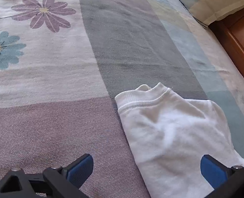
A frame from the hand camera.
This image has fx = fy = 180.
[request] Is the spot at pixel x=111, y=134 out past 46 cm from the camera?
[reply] No
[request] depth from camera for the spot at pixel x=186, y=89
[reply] About 33.4 cm
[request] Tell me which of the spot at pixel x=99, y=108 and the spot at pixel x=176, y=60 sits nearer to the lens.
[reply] The spot at pixel x=99, y=108
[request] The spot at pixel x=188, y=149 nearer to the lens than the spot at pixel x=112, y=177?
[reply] No
